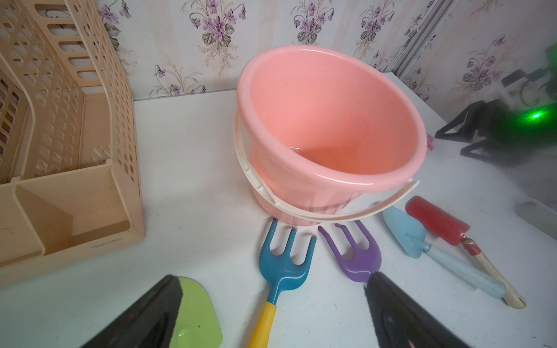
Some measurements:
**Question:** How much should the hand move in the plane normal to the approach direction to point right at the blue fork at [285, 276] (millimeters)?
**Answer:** Go 14 millimeters to the right and 147 millimeters down.

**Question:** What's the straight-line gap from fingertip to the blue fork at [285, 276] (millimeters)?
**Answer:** Estimated at 186 millimeters.

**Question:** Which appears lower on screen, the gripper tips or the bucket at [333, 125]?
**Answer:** In the shot, the gripper tips appear lower than the bucket at [333, 125].

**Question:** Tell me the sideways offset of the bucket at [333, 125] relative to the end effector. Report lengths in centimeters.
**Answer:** Should be 10.1 centimeters to the right.

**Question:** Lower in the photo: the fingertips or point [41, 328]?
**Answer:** Point [41, 328] is lower in the photo.

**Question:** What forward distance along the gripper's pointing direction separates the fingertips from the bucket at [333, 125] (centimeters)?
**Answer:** About 27.2 centimeters, forward only.

